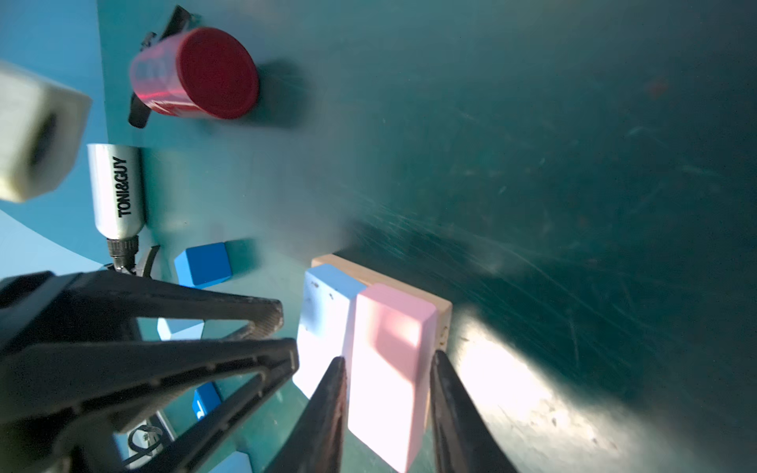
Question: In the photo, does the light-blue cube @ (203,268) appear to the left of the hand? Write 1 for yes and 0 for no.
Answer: 1

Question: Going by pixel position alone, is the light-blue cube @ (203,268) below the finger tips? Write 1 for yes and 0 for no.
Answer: 0

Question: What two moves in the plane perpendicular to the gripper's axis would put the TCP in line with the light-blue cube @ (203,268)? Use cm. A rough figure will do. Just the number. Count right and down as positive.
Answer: [-14, 4]

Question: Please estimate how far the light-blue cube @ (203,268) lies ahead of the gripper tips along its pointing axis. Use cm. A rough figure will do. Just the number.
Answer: 12

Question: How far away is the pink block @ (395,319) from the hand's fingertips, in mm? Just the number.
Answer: 18

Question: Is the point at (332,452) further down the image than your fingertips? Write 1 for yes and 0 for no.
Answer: 1

